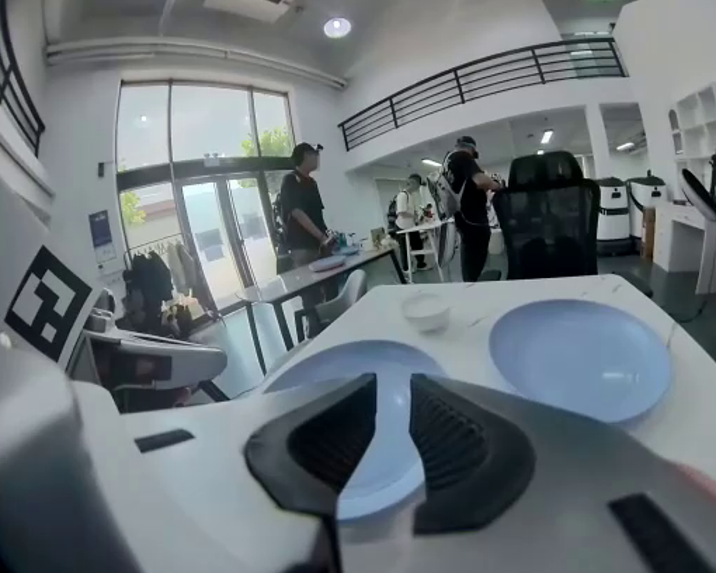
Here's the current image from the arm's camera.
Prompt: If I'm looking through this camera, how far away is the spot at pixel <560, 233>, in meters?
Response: 0.675 m

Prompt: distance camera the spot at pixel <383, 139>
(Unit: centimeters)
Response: 412.3 cm

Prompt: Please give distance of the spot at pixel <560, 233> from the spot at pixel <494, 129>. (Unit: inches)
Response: 156.0 in

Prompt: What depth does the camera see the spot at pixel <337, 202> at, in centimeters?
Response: 498.7 cm

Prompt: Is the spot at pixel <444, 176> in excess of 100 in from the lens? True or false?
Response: false

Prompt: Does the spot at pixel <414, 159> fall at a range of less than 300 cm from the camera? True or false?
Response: false

